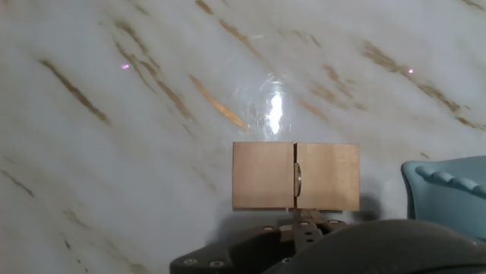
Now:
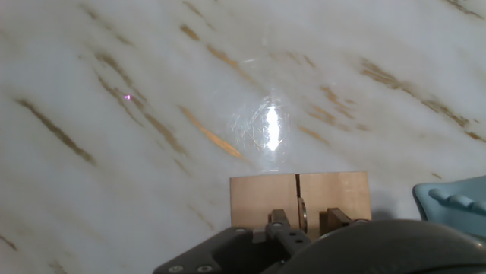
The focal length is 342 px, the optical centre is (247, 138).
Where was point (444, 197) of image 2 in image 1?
[429, 173]
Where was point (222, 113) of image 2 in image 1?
[230, 84]
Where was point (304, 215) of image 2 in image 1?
[299, 178]
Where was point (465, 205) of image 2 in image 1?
[447, 180]
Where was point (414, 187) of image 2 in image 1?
[402, 164]
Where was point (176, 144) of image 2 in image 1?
[185, 110]
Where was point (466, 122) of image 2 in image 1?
[457, 107]
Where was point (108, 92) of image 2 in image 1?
[124, 57]
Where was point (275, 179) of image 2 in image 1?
[274, 145]
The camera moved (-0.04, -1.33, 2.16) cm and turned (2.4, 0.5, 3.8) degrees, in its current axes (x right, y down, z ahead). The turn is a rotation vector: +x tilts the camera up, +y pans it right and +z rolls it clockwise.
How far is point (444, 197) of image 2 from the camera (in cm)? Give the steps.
Same point in image 1: (429, 173)
Lens distortion: small
With the camera's turn undone = (429, 173) rotated by (-2.4, -0.5, -3.8) degrees = (428, 175)
Shift in y = 175 - 197 = -22 px
Pixels from centre = 175 - 138 = 37 px
Depth = (focal length * move down - pixels from centre * move ahead) / shift = (342 * (-1.33) - 37 * 2.16) / (-22) = (-454.86 - 79.92) / (-22) = -534.78 / (-22) = 24.3 cm
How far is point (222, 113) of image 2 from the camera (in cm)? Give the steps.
Same point in image 1: (230, 84)
Lens distortion: small
With the camera's turn undone = (230, 84) rotated by (-2.4, -0.5, -3.8) degrees = (224, 100)
Shift in y = 100 - 113 = -13 px
Pixels from centre = 100 - 138 = -38 px
Depth = (focal length * move down - pixels from centre * move ahead) / shift = (342 * (-1.33) - (-38) * 2.16) / (-13) = (-454.86 - (-82.08)) / (-13) = -372.78 / (-13) = 28.7 cm
